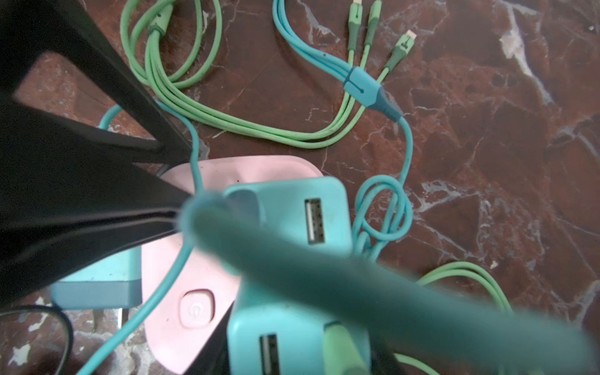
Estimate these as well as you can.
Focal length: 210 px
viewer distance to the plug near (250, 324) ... 5.7 cm.
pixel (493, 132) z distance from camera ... 16.2 cm.
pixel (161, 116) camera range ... 8.9 cm.
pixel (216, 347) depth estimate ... 6.1 cm.
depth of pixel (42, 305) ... 9.8 cm.
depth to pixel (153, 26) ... 13.3 cm.
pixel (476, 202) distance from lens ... 15.4 cm.
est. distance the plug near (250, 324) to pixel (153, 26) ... 16.9 cm.
